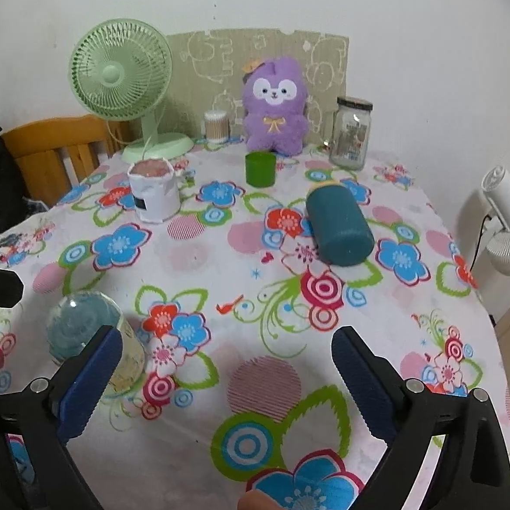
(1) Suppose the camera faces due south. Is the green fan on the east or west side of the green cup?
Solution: east
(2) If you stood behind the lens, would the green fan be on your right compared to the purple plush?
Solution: no
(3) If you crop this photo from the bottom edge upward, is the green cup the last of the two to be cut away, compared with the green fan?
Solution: no
